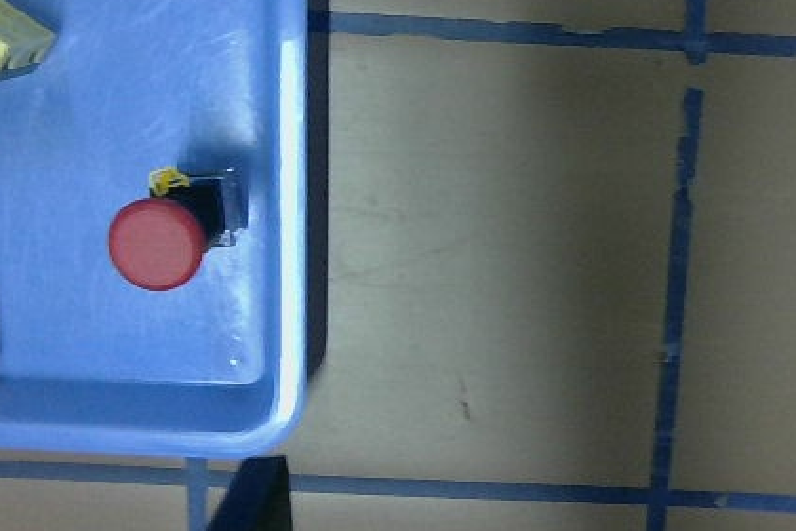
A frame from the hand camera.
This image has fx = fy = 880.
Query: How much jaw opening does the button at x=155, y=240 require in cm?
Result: Close to 3.8cm.
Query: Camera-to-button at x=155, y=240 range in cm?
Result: Roughly 35.5cm.
